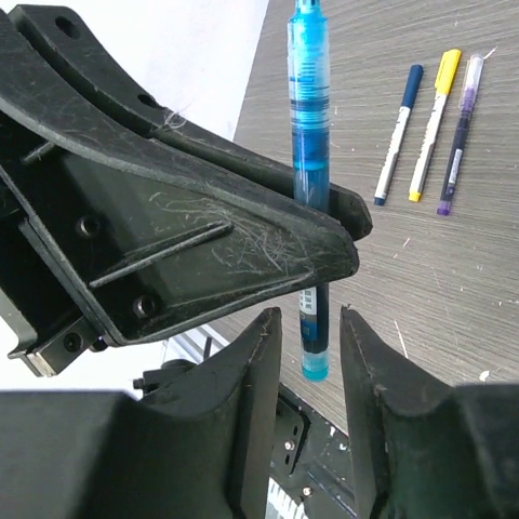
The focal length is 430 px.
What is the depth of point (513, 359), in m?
0.31
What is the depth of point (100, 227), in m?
0.12
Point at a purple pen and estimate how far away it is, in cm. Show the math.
Location: (474, 70)
Opposite edges: (444, 214), (477, 54)
Size in pixels = √((477 - 444)² + (214 - 54)²) = 163 px
True size ≈ 14.3 cm
Distance from the camera = focal length · true size / size in pixels = 430 · 14.3 / 163 = 37.7 cm
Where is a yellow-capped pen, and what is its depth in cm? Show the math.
Location: (452, 56)
Opposite edges: (410, 200), (453, 48)
Size in pixels = √((453 - 410)² + (200 - 48)²) = 158 px
True size ≈ 14.1 cm
Distance from the camera = focal length · true size / size in pixels = 430 · 14.1 / 158 = 38.4 cm
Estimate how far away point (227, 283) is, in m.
0.12
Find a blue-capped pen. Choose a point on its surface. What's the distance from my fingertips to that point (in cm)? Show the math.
Where the fingertips would meet: at (307, 315), depth ≈ 14.9 cm
Blue-capped pen: at (416, 70), depth ≈ 41.2 cm
Forward = object depth - fingertip depth = 41.2 - 14.9 = 26.3 cm
Right of the fingertips ≈ 10.3 cm
Down from the fingertips ≈ -20.7 cm
Straight-line distance = √(forward² + right² + down²) = √(26.3² + 10.3² + (-20.7)²) = 35.0 cm
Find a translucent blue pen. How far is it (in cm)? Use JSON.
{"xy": [308, 26], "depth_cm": 9.5}
